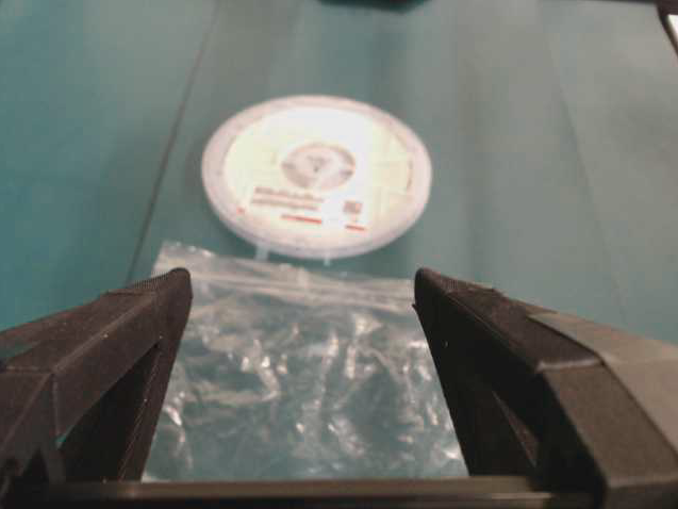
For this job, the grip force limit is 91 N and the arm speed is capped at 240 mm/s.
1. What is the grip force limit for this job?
91 N
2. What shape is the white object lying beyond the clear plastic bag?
Round, like a disc
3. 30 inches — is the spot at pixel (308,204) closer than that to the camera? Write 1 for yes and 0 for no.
1
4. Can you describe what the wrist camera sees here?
A clear, empty-looking zip bag lies flat on a teal surface, with a pale reel-like item bearing printed markings just beyond it. Two dark gripper fingers reach in from the left and right edges. The image is somewhat blurry.
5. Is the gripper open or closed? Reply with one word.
Open
